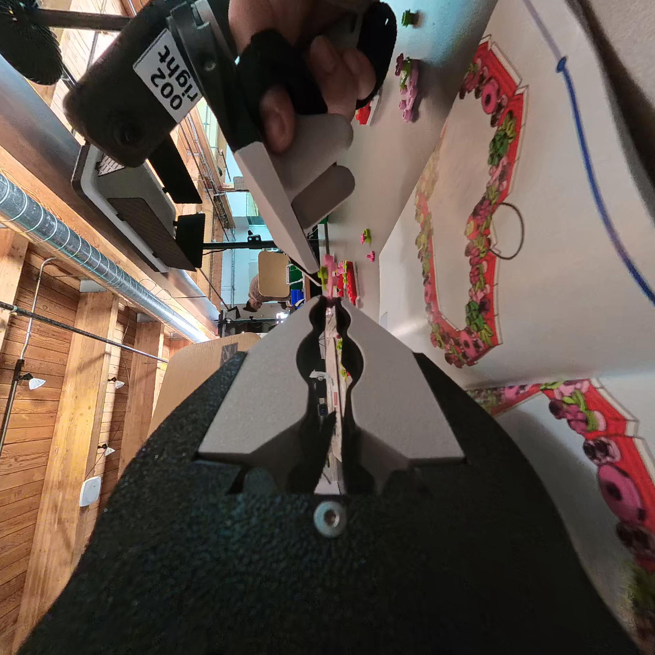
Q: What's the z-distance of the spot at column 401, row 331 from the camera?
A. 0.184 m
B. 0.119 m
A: A
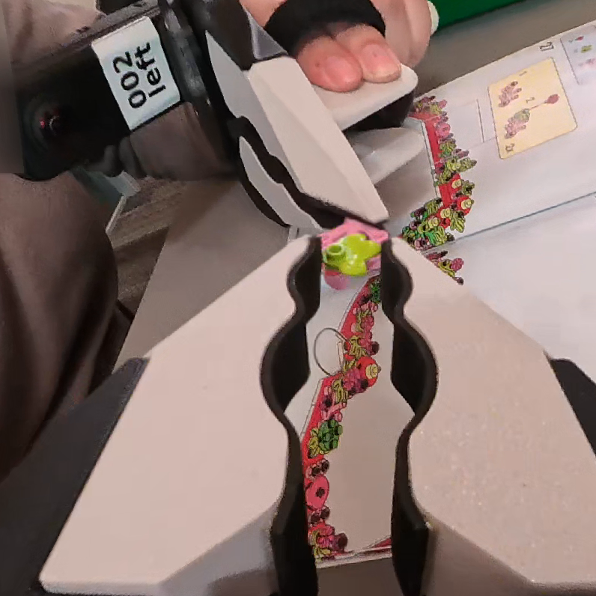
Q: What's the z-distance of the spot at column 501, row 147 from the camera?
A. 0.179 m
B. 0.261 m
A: B
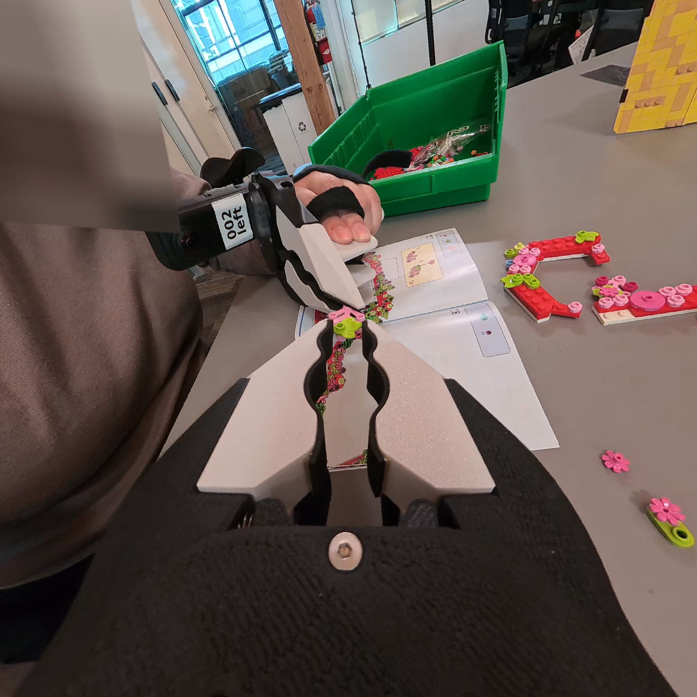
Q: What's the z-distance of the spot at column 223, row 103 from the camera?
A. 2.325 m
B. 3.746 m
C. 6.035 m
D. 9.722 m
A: B
